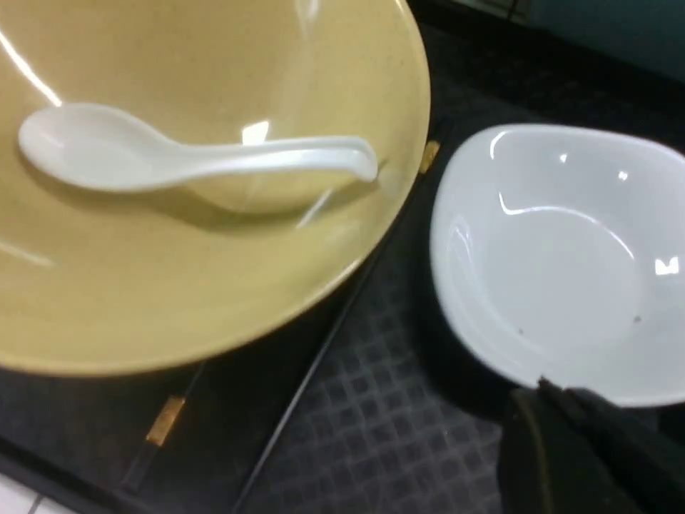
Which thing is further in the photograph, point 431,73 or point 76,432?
point 431,73

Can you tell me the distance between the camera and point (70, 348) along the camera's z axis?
0.191 m

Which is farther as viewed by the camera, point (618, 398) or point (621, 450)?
point (618, 398)

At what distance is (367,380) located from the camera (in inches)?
11.09

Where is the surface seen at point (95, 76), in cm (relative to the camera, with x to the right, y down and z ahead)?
(-11.3, -8.3, 29.6)

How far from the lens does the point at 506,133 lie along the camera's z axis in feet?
1.001

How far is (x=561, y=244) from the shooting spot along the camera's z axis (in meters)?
0.313

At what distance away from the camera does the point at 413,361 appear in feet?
0.943

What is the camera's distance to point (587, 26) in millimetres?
349

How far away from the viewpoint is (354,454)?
267mm

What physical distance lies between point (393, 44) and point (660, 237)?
15.4 cm

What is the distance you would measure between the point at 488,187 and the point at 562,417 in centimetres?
21.6

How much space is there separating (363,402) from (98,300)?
11.8 centimetres

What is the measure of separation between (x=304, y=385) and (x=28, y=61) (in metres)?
0.187

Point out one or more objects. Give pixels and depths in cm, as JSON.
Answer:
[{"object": "dish", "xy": [580, 263], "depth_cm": 30.9}, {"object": "chopsticks", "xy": [302, 372], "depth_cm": 27.9}]

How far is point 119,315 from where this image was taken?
0.223m

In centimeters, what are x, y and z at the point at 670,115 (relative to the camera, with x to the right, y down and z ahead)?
(17.5, -7.6, 35.7)

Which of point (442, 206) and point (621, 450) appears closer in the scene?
point (621, 450)
